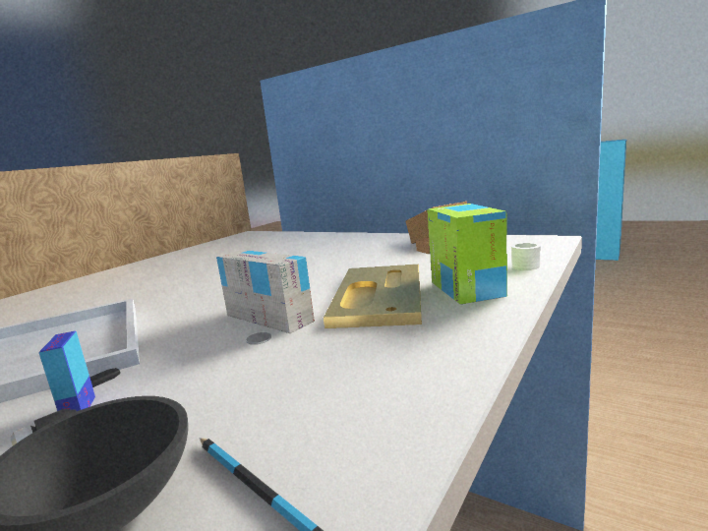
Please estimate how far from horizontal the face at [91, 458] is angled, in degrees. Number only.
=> 48
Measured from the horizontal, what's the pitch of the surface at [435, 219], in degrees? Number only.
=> 90
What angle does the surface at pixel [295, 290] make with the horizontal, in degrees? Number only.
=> 90
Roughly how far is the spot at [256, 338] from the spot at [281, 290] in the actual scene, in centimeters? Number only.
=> 5.5
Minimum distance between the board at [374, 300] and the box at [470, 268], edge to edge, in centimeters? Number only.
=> 1.5
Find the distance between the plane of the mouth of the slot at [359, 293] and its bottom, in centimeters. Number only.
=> 0.8
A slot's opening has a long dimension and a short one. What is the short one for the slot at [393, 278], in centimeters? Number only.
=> 1.9
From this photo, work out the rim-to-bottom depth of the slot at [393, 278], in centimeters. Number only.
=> 0.3
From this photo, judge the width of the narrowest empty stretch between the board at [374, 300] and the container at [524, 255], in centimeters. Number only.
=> 12.4
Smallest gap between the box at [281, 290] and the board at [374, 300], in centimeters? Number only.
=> 1.5
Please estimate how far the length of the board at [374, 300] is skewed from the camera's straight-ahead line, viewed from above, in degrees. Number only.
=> 9
